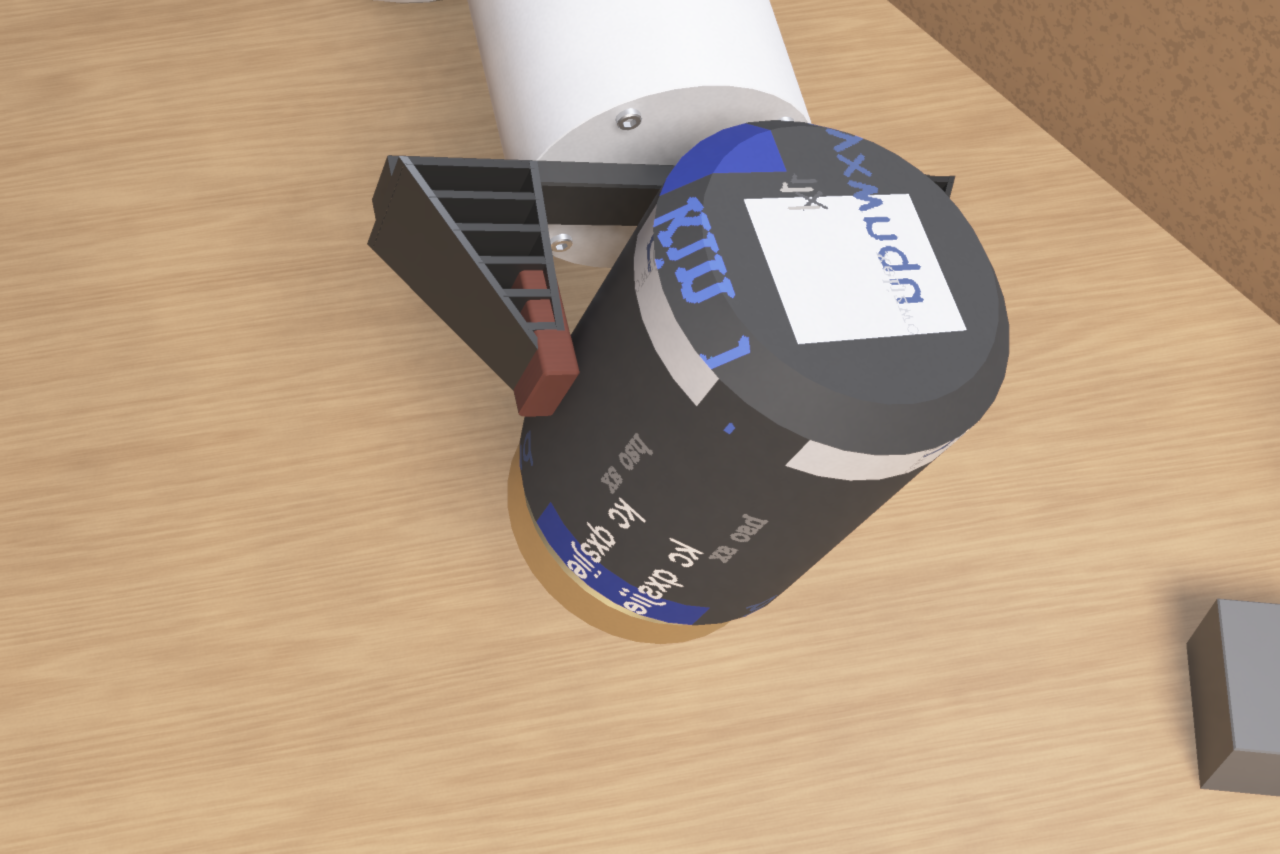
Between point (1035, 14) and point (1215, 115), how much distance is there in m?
0.081

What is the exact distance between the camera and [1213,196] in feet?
1.696

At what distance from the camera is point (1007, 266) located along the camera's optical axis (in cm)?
53.9

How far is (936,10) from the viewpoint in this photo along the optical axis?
1.940ft

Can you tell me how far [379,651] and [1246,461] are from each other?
28.6cm

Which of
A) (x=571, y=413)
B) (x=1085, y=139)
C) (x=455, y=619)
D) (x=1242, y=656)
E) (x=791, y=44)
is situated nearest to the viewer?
(x=571, y=413)

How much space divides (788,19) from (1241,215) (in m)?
0.198

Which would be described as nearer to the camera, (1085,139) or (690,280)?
(690,280)

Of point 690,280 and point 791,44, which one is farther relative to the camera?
point 791,44

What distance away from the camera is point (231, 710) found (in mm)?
452

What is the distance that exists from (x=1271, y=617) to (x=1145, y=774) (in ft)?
0.189

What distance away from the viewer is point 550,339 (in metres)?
0.272

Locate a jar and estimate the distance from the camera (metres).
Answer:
[755, 380], 0.234 metres

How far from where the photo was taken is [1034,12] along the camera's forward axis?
544 mm

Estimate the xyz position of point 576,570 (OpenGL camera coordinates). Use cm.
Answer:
(-1.2, -2.8, -29.5)

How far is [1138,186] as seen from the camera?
54.6cm

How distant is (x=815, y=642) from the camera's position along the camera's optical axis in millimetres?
460

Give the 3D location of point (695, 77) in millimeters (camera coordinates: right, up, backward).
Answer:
(10, 66, -284)
